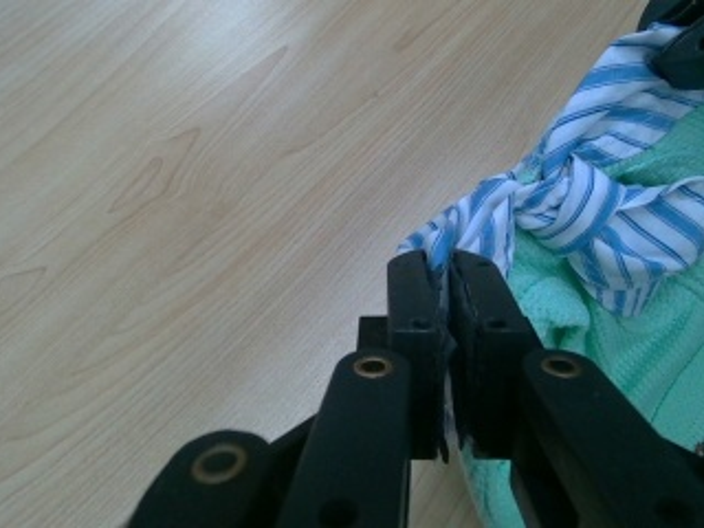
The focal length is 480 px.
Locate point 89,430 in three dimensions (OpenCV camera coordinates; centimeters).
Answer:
(-10.5, 6.7, 19.8)

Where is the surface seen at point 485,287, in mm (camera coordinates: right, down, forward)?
(24, 4, 83)

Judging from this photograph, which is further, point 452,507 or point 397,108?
point 397,108

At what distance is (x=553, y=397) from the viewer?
0.06 m

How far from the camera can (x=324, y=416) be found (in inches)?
2.40

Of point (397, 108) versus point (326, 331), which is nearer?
point (326, 331)

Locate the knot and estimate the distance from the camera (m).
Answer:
[568,203], 0.101 m

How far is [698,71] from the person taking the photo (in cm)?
11.5

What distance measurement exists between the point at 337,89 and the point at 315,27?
0.05 m

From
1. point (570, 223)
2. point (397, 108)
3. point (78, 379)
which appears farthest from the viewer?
point (397, 108)

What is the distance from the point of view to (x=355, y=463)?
2.11 inches

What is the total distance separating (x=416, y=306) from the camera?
81 mm

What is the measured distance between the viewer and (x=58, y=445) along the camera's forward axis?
197 mm

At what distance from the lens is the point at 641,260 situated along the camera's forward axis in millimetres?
105

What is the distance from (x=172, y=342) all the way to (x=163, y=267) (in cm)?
3.6

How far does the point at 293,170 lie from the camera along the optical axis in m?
0.24

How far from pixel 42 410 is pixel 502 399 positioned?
0.20 metres

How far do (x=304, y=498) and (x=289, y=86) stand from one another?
0.25 metres
